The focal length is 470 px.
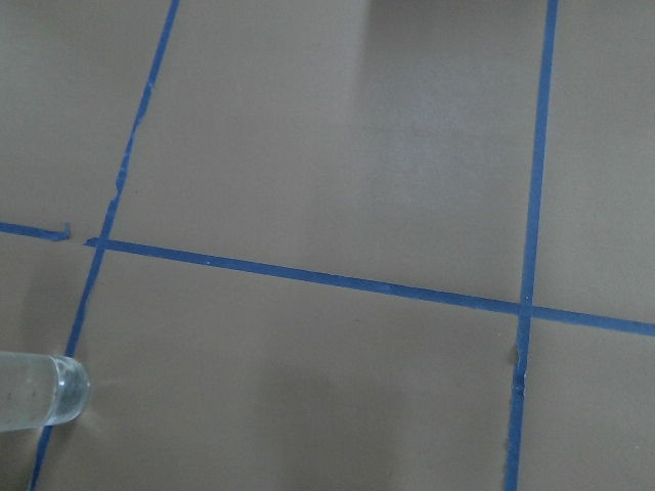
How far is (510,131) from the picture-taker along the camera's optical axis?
0.443 metres

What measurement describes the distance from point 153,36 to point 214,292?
300 millimetres

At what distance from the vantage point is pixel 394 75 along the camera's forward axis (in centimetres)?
47.3

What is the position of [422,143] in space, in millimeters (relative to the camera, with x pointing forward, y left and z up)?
(452, -89, 96)

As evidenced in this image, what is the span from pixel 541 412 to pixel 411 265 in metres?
0.158

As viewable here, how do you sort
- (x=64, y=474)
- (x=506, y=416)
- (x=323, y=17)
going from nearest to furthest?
(x=506, y=416)
(x=64, y=474)
(x=323, y=17)

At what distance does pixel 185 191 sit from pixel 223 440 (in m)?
0.236

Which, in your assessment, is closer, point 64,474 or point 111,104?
point 64,474

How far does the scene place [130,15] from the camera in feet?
1.753

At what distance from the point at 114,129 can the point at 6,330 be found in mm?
227

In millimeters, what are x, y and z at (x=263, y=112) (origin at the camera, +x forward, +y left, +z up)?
(482, 66, 135)

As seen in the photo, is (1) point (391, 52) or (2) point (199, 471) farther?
(1) point (391, 52)

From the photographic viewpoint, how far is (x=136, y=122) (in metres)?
0.499

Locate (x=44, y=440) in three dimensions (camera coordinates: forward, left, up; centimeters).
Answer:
(42.8, 25.8, -17.9)

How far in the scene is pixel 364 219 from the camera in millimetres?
440

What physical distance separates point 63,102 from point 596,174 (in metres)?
0.545

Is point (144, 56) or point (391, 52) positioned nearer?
point (391, 52)

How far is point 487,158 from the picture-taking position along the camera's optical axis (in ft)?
1.443

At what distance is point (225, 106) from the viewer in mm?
489

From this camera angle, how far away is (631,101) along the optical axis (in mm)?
436

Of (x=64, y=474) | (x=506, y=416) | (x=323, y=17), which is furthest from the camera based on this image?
(x=323, y=17)

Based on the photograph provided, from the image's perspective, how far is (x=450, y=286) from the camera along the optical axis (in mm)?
415

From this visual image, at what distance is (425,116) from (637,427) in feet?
1.047
